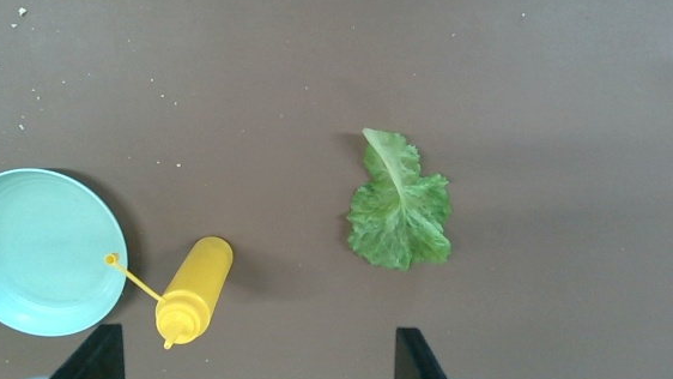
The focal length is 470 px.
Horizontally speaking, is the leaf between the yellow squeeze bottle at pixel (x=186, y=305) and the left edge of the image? No
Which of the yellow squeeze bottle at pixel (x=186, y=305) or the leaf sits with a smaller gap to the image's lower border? The yellow squeeze bottle
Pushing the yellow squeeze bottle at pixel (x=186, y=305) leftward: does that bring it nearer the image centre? No
